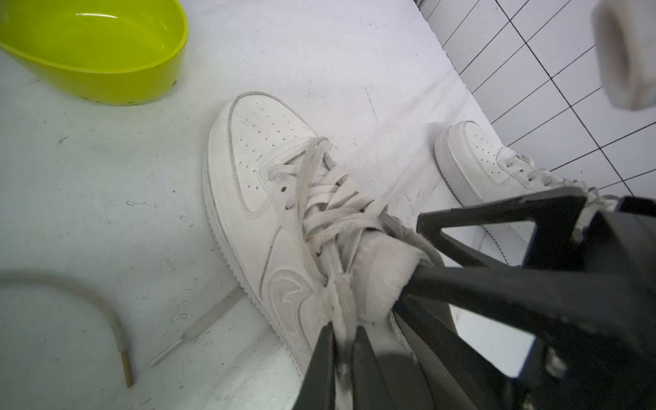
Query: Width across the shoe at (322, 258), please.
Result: Just about 9.8 cm.
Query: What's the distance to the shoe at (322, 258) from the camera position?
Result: 10.5 cm, roughly.
